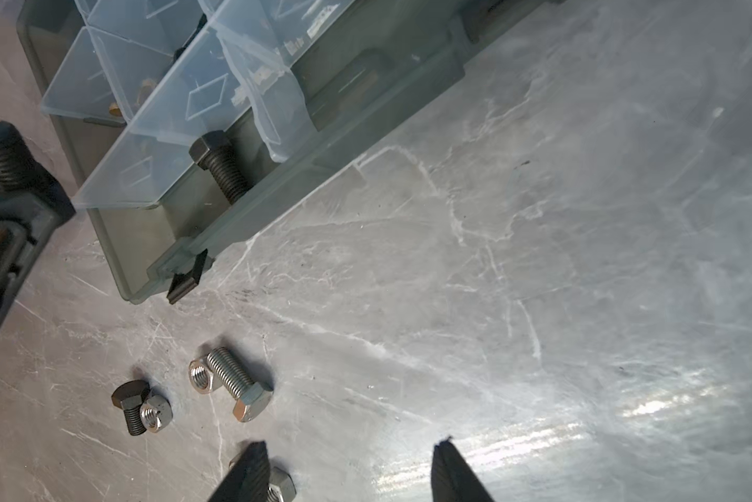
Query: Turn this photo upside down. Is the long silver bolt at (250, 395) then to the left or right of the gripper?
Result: right
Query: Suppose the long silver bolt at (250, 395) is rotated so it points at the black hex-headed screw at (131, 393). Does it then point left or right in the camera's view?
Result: left
